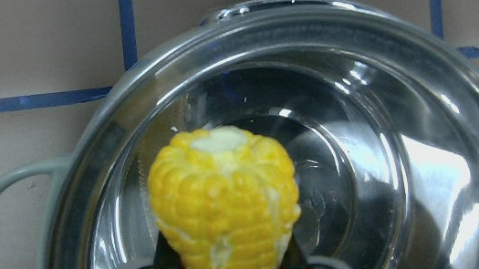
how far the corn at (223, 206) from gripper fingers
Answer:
Approximately 0.042 m
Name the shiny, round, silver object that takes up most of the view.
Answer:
a metal bowl or pot
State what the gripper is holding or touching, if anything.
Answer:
It appears to be holding a piece of yellow corn.
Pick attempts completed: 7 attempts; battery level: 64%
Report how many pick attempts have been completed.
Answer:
7 attempts
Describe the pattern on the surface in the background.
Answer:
The pale surface is crossed by dark blue lines.
